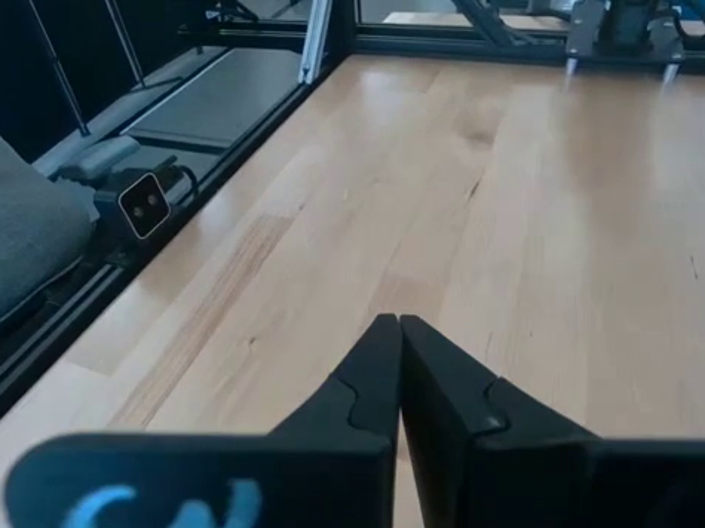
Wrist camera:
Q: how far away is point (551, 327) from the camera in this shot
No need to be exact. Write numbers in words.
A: thirty centimetres
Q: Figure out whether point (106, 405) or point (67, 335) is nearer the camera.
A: point (106, 405)
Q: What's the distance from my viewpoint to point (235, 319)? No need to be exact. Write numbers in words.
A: thirty-three centimetres
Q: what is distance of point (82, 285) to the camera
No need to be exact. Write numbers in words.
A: thirty-six centimetres
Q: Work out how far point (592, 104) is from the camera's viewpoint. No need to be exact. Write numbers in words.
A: fifty-three centimetres
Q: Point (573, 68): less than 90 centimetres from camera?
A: yes
